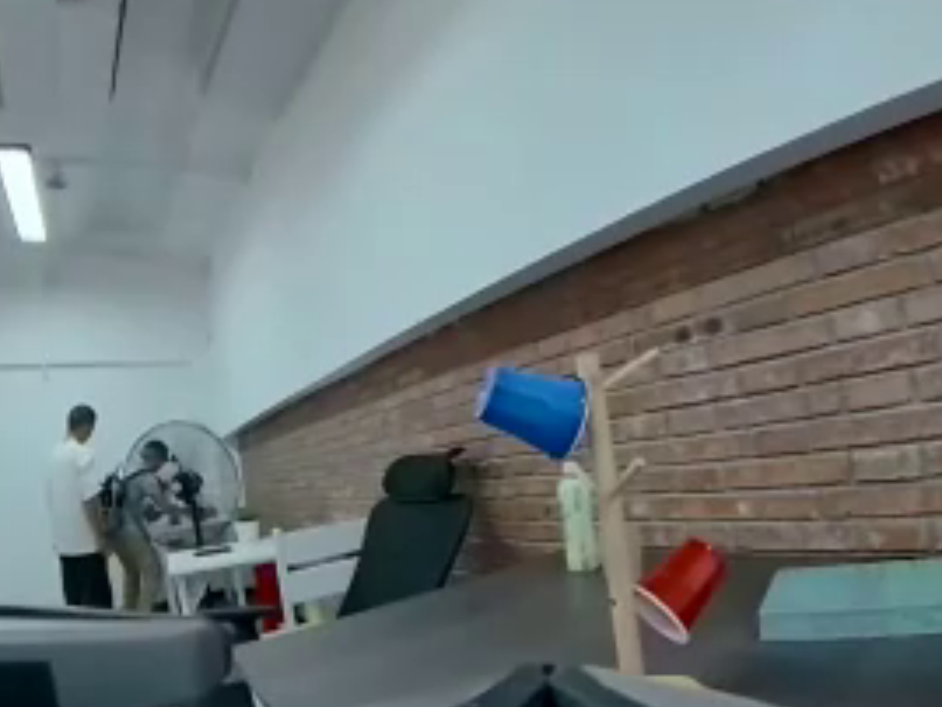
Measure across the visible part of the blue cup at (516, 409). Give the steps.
Real size ≈ 8.3 cm
Endpoints: (478, 402), (581, 421)
Apparent size = √((581 - 478)² + (421 - 402)²) = 105 px
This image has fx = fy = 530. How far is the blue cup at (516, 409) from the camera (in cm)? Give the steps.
Distance from the camera = focal length · real size / apparent size = 530 · 8.3 / 105 = 41.9 cm
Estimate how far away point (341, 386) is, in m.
2.371
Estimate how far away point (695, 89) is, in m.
0.830
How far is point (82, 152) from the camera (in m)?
2.621
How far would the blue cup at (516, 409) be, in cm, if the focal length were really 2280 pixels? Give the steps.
Distance from the camera = focal length · real size / apparent size = 2280 · 8.3 / 105 = 180.2 cm
